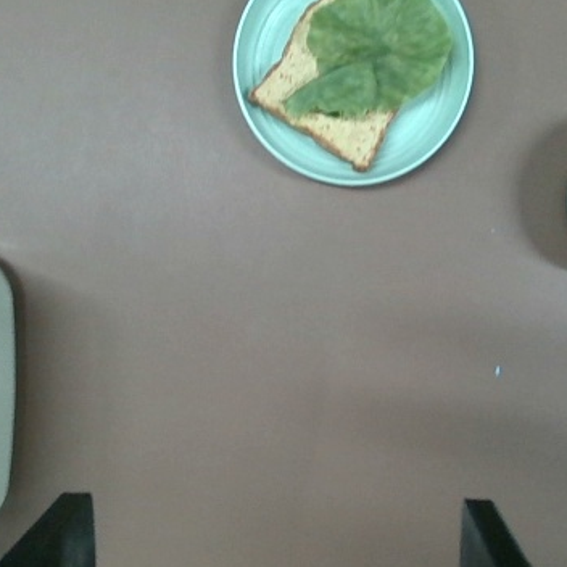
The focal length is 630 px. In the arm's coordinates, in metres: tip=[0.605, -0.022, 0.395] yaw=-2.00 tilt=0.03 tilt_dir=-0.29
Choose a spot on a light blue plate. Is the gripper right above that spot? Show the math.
Light blue plate: pixel (421, 128)
Going straight down, the gripper lands at: (309, 342)
Gap right in the picture ≈ 0.101 m
Gap up in the picture ≈ 0.185 m
Picture right, in the arm's axes = (cos(yaw), sin(yaw)) = (cos(-2.00), sin(-2.00)) = (-0.416, -0.909)
Picture up, in the arm's axes = (-sin(yaw), cos(yaw)) = (0.909, -0.416)
Move = gap right × picture right + gap up × picture up = 0.101 × (-0.416, -0.909) + 0.185 × (0.909, -0.416) = (0.126, -0.169) m
Target = tip + move = (0.605, -0.022) + (0.126, -0.169) = (0.731, -0.191) m
Length of the move = √(0.126² + (-0.169)²) = 0.211 m
Lined up (within 0.02 m)? 0.211 ≥ 0.02, so no
